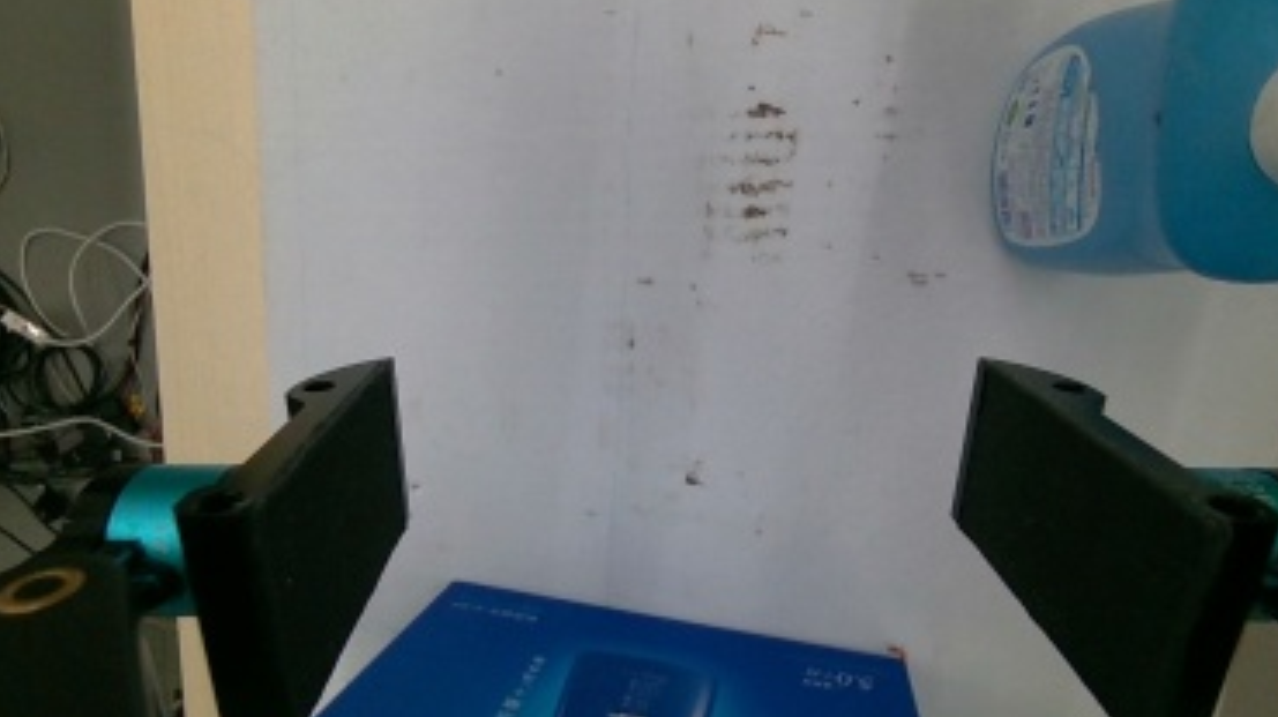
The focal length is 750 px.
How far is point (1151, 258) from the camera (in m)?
0.204
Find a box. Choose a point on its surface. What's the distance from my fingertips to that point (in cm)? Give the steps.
Where the fingertips would meet: pixel (680, 437), depth ≈ 11.4 cm
Box: pixel (538, 701), depth ≈ 32.4 cm
Forward = object depth − fingertip depth = 32.4 − 11.4 = 21.0 cm
Right of the fingertips ≈ -4.3 cm
Down from the fingertips ≈ 12.8 cm
Total distance = √(forward² + right² + down²) = √(21.0² + (-4.3)² + 12.8²) = 25.0 cm
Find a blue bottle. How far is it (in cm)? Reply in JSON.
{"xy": [1175, 136], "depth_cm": 17.3}
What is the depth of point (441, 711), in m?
0.314
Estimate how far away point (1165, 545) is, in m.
0.069
